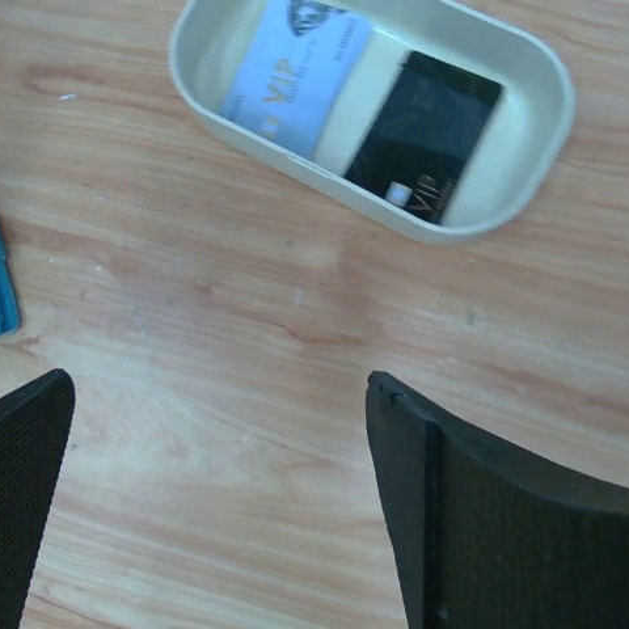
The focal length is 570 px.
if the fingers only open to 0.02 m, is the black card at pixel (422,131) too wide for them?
yes
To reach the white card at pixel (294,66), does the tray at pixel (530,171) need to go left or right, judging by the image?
left
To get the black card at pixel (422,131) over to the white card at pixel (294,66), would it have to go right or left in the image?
left
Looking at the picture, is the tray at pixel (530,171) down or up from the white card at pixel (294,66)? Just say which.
down
